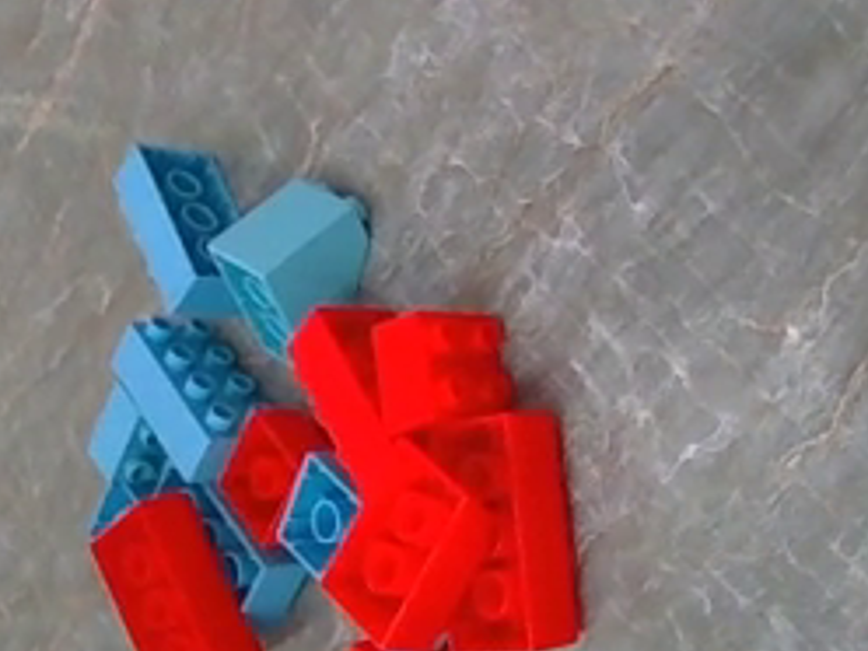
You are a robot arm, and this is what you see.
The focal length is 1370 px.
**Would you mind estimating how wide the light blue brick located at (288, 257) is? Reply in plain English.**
For the light blue brick located at (288, 257), the width is 0.049 metres.

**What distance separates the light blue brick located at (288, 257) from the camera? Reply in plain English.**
The light blue brick located at (288, 257) sits 0.423 metres from the camera.

